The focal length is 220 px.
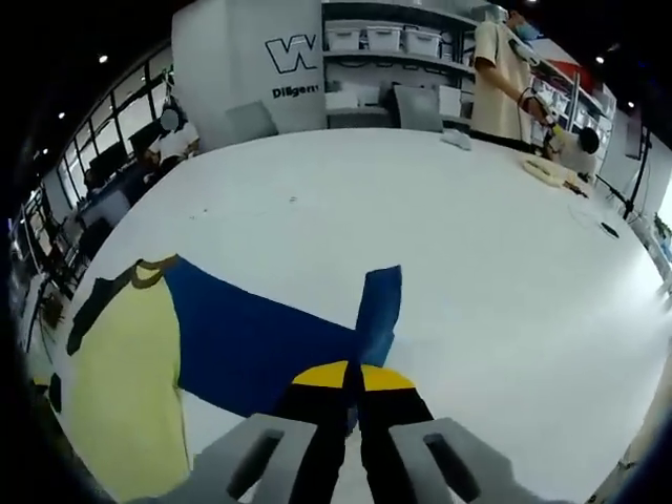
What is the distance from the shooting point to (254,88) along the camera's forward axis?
168.0cm

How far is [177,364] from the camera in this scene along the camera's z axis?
0.170 metres

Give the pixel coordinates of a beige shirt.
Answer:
(504, 63)

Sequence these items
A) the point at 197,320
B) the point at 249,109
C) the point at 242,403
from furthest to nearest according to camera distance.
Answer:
the point at 249,109 > the point at 197,320 > the point at 242,403

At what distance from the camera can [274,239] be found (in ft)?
1.029

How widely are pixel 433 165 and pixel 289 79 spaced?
2257 mm

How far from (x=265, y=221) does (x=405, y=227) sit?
228 millimetres

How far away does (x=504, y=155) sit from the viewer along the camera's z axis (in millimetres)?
651

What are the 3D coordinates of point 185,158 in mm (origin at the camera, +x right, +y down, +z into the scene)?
(-1407, -910, 1364)

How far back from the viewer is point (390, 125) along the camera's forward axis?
173.0cm

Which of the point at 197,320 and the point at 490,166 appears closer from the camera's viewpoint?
the point at 197,320

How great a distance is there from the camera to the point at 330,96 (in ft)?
4.779

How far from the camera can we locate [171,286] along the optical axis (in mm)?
248

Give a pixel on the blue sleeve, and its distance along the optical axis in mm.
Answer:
[263, 337], 200 mm

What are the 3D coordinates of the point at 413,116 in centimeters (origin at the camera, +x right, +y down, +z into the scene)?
(46.4, -105.8, 128.6)

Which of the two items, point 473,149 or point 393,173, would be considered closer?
point 393,173

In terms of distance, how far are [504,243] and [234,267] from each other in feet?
1.364

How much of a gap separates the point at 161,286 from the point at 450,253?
430 millimetres

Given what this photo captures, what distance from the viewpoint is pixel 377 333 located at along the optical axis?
12.3cm
